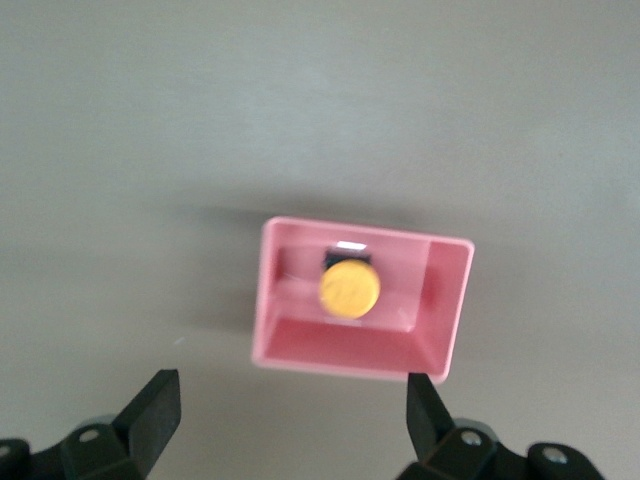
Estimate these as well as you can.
The camera is separated from the surface at <258, 43> by 30.4 cm.
From the lens, the surface at <373, 358> is about 30.8 cm away.
The z-distance from the camera to the surface at <179, 66> is 30.6 cm.
The surface at <288, 97> lies at roughly 31.3 cm from the camera.
The camera is separated from the surface at <10, 313> by 34.3 cm.
In camera coordinates, the surface at <222, 171> has a depth of 32.4 cm.
Relative to the camera, the surface at <325, 296> sits at a depth of 26.0 cm.
